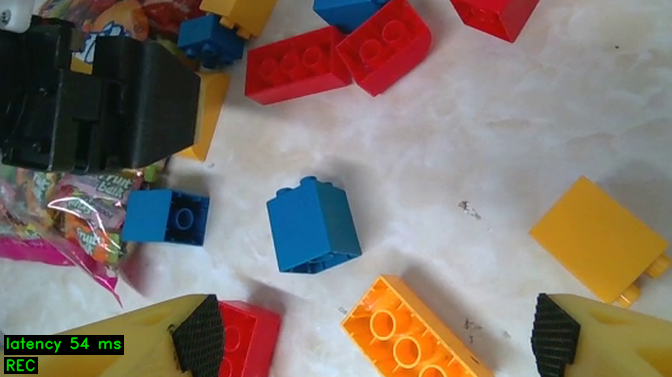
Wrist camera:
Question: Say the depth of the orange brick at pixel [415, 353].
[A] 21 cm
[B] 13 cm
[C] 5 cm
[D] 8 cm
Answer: A

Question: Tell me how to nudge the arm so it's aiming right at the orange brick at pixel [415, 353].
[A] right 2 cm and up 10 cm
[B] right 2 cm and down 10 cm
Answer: B

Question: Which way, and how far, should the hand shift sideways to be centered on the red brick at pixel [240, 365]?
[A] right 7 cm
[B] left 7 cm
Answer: B

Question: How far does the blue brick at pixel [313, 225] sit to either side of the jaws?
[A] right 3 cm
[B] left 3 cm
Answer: B

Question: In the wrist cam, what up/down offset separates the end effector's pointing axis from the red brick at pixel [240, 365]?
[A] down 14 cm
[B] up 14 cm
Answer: A

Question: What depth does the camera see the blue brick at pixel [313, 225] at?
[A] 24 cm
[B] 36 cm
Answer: A

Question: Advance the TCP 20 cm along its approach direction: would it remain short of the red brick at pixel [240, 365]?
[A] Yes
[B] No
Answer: B

